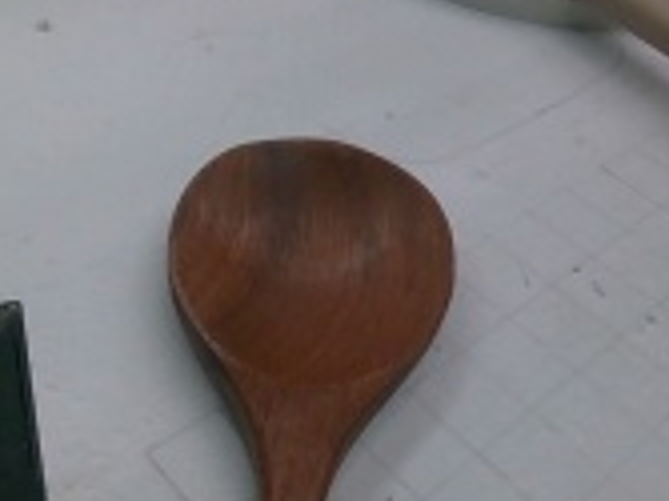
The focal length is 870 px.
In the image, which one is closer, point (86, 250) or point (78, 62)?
point (86, 250)

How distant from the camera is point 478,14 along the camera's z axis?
0.355 metres

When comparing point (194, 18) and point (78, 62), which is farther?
point (194, 18)

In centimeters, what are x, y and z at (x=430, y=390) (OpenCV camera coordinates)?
(2.4, 3.4, 21.1)

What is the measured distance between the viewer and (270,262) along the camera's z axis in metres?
0.229

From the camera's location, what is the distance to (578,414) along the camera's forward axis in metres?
0.210

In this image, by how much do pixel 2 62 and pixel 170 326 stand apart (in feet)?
0.430

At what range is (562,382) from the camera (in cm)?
21.7

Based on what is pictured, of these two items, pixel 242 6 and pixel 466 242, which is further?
pixel 242 6

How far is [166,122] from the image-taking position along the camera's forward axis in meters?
0.280

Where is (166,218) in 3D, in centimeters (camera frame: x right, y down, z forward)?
(-4.7, -0.9, 24.7)

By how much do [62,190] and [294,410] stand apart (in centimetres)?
10.8

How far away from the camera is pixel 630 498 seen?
0.194 meters

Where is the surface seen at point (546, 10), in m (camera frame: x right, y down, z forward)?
(0.086, -0.096, 0.351)

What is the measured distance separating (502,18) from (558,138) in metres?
0.081

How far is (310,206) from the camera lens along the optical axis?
0.804ft

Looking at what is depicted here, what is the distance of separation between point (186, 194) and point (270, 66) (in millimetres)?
95

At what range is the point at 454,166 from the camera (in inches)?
10.99

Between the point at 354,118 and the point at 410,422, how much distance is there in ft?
0.401

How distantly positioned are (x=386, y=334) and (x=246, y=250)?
0.045 metres

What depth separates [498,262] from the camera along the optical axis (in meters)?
0.248

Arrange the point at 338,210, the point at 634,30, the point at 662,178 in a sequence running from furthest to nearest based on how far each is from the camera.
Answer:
the point at 634,30
the point at 662,178
the point at 338,210

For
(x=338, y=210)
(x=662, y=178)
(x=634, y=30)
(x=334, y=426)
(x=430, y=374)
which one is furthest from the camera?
(x=634, y=30)
